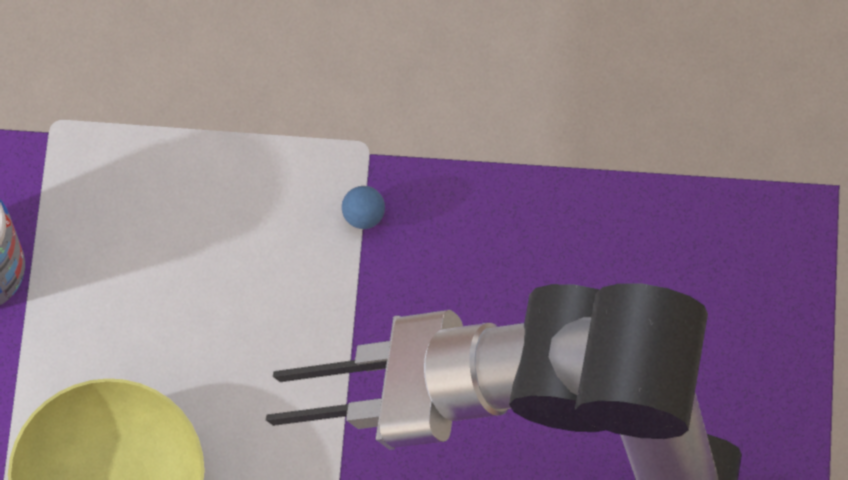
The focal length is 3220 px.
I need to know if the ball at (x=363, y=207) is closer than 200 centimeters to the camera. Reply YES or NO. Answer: NO
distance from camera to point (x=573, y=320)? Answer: 250 centimeters or so.
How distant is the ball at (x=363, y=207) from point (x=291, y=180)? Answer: Straight line: 9 centimeters.
